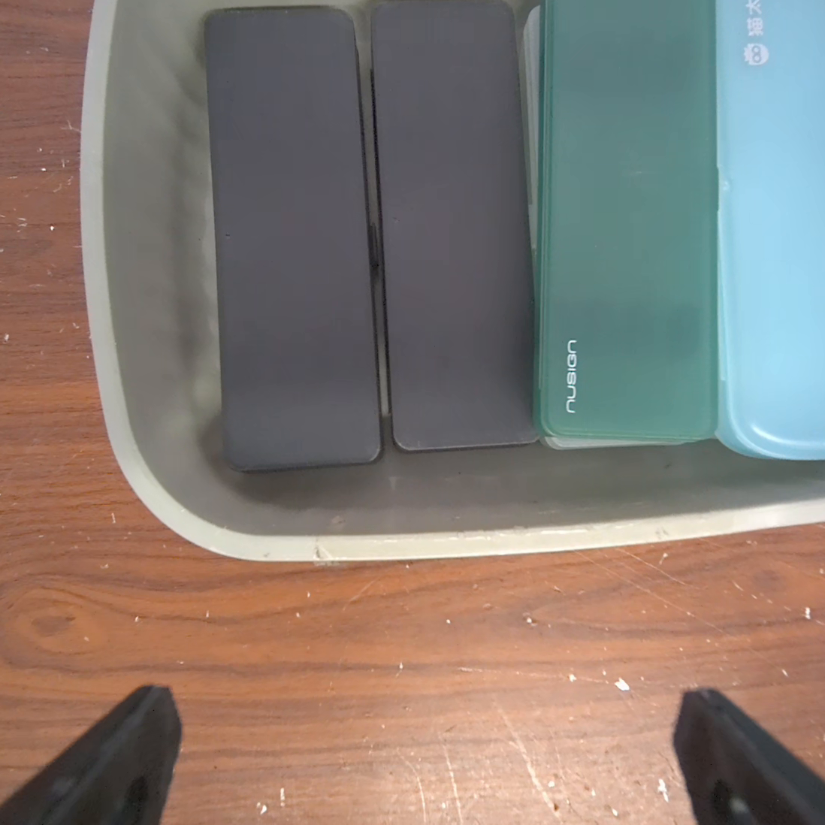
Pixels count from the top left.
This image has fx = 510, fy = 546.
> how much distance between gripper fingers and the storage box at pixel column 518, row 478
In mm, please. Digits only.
158
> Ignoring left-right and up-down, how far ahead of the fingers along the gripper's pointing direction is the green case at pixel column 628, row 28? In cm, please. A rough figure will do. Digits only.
20
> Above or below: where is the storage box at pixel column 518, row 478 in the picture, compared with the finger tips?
above
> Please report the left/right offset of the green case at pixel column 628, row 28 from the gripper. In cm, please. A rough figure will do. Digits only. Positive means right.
9
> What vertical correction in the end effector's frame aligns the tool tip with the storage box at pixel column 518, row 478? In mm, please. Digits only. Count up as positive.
-56
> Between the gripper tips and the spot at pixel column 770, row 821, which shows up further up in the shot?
the gripper tips
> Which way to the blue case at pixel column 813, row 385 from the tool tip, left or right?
right
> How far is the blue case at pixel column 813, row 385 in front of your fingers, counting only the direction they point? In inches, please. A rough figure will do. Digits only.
5
